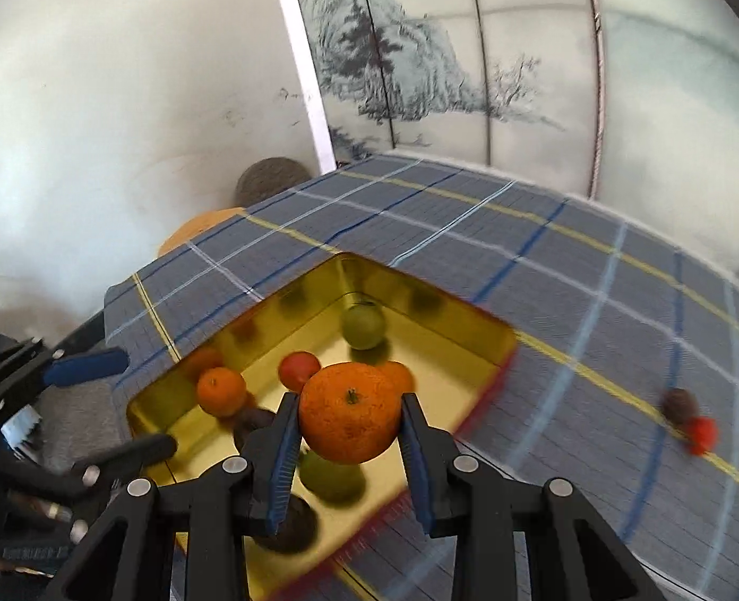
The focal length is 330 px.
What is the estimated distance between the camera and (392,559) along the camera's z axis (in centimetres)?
14.0

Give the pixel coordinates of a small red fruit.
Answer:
(703, 434)

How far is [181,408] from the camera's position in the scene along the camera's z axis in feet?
0.73

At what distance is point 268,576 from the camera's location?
0.444 feet

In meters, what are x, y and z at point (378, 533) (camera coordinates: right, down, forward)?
(0.007, 0.134, 0.154)

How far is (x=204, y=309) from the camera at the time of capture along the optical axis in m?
0.34

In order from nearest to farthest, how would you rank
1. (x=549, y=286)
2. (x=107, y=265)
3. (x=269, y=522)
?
(x=269, y=522)
(x=549, y=286)
(x=107, y=265)

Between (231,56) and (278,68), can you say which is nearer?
(231,56)

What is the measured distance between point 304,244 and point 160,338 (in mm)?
217

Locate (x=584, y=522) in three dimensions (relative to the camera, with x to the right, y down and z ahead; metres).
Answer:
(0.048, 0.046, 0.046)

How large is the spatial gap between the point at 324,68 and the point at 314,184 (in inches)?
49.01

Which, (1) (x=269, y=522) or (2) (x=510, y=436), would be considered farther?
(2) (x=510, y=436)

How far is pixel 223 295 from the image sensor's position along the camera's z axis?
35.4 cm

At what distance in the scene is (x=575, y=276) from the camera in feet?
0.99

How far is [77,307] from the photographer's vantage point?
1199 millimetres

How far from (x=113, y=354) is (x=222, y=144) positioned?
1.62 metres

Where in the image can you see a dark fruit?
(679, 406)

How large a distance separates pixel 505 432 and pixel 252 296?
0.28 meters

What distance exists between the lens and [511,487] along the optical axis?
0.07 m
